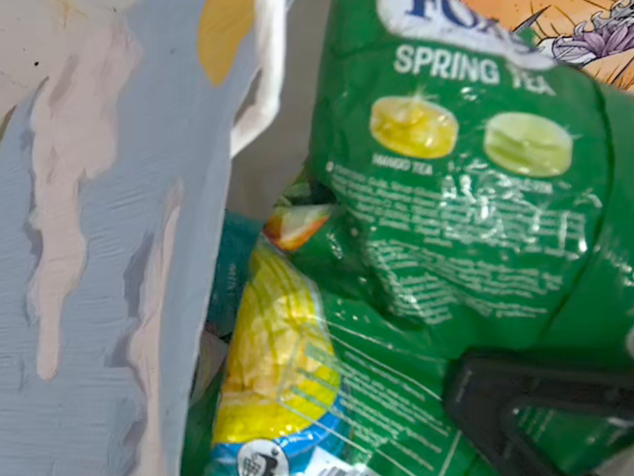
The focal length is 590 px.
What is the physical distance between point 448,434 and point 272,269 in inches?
2.13

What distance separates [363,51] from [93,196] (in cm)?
6.8

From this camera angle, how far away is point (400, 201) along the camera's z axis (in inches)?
5.53

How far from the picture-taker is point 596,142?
14.5cm

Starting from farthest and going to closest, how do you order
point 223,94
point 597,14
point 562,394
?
1. point 597,14
2. point 562,394
3. point 223,94

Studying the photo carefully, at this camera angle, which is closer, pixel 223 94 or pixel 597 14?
pixel 223 94

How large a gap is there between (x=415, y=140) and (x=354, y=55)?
0.022m

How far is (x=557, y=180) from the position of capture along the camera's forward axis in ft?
0.462

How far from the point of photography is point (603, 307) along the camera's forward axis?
0.472 ft

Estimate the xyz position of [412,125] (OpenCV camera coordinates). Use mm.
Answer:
(18, -23, 137)

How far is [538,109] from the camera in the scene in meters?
0.142

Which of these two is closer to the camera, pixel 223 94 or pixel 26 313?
pixel 223 94

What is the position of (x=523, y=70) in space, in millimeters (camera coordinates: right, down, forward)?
(42, -34, 145)

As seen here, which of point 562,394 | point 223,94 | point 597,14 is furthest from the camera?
point 597,14

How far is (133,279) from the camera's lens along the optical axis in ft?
0.367

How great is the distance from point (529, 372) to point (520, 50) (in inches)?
2.60

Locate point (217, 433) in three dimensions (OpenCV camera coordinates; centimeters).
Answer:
(-2.5, 4.3, 13.9)

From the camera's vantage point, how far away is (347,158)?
0.141m

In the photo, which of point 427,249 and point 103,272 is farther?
point 427,249

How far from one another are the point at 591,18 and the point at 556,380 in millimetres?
533

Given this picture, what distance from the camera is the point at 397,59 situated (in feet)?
0.452

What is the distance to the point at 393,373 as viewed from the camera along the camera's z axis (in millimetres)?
146

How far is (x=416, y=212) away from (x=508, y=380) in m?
0.038
